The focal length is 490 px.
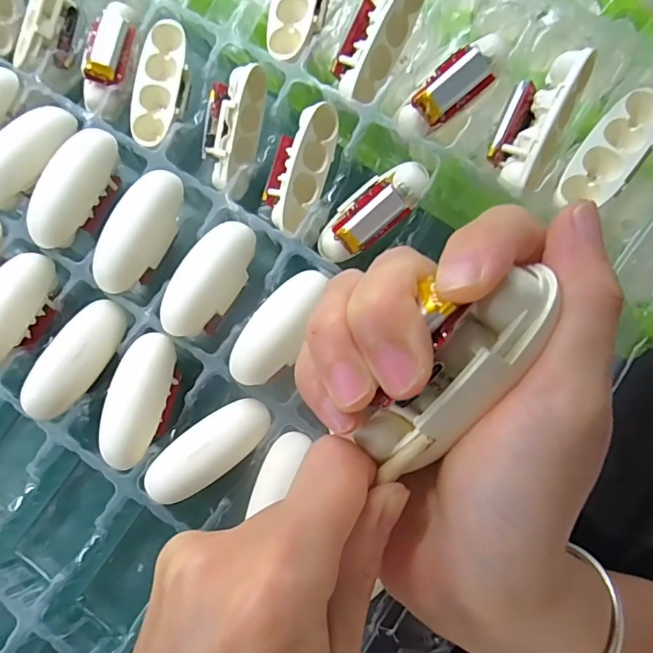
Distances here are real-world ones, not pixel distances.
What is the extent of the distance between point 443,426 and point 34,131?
0.264 metres

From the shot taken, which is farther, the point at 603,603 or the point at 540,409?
the point at 603,603

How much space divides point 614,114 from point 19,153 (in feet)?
0.952

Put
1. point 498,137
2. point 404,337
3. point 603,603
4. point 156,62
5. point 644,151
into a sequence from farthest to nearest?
point 156,62 > point 498,137 > point 644,151 > point 603,603 > point 404,337

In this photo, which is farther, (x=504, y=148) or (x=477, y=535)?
(x=504, y=148)

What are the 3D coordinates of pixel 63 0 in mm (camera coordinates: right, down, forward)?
(-146, -179, 278)

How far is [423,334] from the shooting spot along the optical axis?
110mm

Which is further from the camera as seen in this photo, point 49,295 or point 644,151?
point 49,295

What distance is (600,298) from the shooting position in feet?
0.382

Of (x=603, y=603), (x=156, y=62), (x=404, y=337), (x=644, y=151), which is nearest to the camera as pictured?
(x=404, y=337)

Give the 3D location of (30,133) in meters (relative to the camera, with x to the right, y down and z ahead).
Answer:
(-0.157, -0.101, 0.260)

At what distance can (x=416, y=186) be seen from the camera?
246 millimetres

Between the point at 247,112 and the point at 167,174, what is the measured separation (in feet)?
0.172

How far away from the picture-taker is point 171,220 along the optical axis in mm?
254

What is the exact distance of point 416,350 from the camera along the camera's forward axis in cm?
10.9

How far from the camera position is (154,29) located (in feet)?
0.879

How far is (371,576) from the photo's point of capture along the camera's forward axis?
0.392 feet

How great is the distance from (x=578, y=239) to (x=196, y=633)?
12.9 cm

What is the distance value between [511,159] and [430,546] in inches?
7.44

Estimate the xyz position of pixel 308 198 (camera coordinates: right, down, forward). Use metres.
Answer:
(-0.010, -0.066, 0.261)

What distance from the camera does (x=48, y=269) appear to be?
10.06 inches

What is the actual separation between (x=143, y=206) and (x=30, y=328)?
8.8 centimetres

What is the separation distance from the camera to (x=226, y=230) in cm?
24.9
